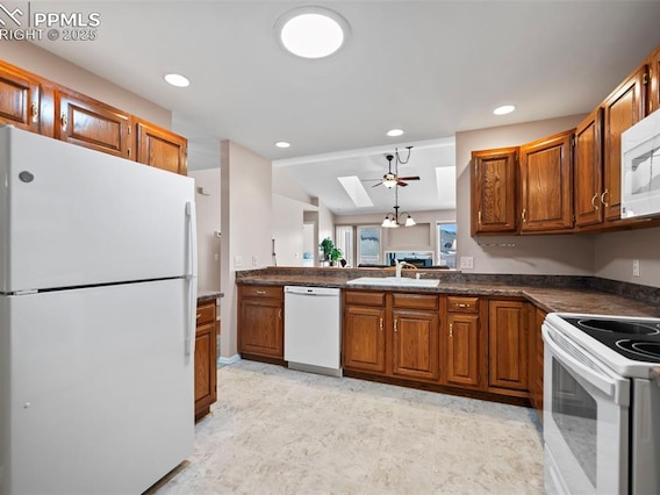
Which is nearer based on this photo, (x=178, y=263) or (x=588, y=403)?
(x=588, y=403)

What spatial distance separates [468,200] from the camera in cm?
318

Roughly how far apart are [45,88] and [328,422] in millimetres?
2633

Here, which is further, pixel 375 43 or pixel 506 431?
pixel 506 431

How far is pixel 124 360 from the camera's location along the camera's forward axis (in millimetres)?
1422

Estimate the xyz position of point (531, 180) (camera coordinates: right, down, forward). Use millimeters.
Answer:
(1695, -561, 2699)

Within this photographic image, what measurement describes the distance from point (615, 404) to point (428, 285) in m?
1.95

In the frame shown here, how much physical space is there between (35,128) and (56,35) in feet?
1.90

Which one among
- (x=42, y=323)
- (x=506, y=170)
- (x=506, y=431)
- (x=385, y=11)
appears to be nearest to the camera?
(x=42, y=323)

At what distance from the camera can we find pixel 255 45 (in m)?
1.82

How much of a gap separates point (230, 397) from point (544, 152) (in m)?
3.27

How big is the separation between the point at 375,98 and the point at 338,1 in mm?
1008

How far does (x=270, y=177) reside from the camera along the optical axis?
4168 mm

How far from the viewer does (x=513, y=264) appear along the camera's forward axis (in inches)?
121

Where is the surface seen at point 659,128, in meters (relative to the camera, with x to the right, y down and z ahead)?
(1.28, -0.46, 1.25)

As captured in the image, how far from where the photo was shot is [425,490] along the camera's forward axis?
1.64 metres

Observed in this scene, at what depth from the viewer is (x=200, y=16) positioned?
5.24ft

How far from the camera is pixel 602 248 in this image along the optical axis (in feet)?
8.82

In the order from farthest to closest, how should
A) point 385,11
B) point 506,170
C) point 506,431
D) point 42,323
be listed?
point 506,170
point 506,431
point 385,11
point 42,323

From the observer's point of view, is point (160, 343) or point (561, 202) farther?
point (561, 202)

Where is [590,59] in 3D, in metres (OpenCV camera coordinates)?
(1.61, -1.16, 1.98)

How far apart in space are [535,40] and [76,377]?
276cm

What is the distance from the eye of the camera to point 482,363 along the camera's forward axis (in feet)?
8.61
